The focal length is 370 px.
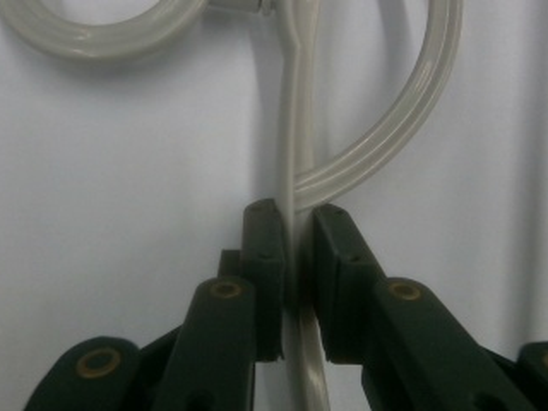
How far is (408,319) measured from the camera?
62 mm

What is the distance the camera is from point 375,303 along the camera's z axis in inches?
2.66

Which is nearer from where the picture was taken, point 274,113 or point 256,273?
point 256,273

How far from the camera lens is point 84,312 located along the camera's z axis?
100 mm

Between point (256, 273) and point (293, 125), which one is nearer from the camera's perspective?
point (256, 273)

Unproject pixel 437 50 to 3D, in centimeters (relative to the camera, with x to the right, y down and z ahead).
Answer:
(4.2, -4.0, 9.7)

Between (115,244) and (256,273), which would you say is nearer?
(256,273)

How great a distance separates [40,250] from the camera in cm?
10.1

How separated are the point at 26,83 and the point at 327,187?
0.094m

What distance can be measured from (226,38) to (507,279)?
0.381ft

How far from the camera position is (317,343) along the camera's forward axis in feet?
0.294

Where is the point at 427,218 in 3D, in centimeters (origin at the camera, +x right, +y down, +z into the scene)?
(4.8, 0.4, 11.8)

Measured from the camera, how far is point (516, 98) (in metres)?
0.128

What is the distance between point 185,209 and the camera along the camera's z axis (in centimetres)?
10.8

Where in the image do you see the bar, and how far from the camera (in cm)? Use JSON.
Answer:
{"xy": [293, 213], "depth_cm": 9.1}

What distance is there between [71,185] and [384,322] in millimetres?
91

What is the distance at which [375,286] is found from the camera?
70mm

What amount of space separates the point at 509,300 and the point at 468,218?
0.091ft
